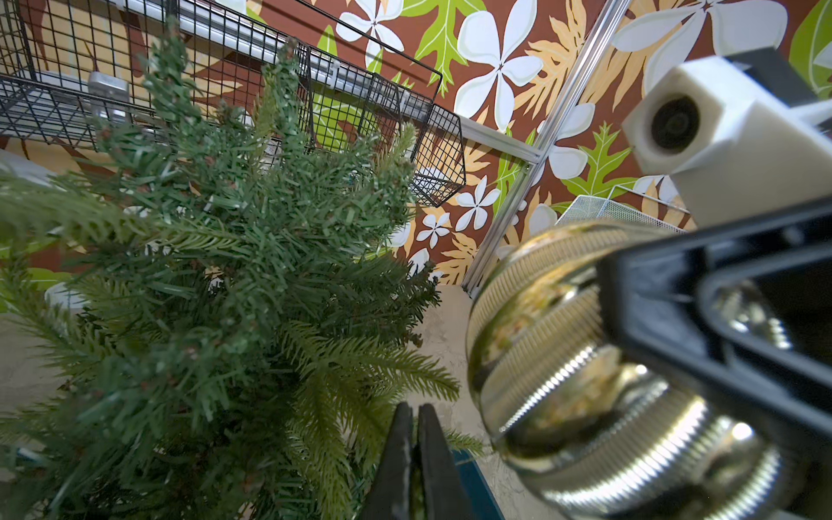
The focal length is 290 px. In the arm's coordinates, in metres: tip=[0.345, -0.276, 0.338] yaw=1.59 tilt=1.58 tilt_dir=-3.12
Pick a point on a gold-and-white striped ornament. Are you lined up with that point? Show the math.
Gold-and-white striped ornament: at (562, 360)
Going straight down, the gripper lands at: (414, 421)
Error right in the picture ≈ 0.012 m
Error up in the picture ≈ -0.019 m (measured in the arm's xy plane; from this camera angle, the point appears above the landing spot)
Picture right, in the arm's axes = (cos(yaw), sin(yaw)) = (cos(1.59), sin(1.59)) = (-0.019, 1.000)
Picture up, in the arm's axes = (-sin(yaw), cos(yaw)) = (-1.000, -0.019)
Move = error right * picture right + error up * picture up = 0.012 * (-0.019, 1.000) + (-0.019) * (-1.000, -0.019) = (0.019, 0.012) m
New position = tip + move = (0.345, -0.276) + (0.019, 0.012) = (0.364, -0.264) m
Distance to move = sqrt(0.019^2 + 0.012^2) = 0.022 m
Lined up (within 0.02 m)? 0.022 >= 0.02, so no
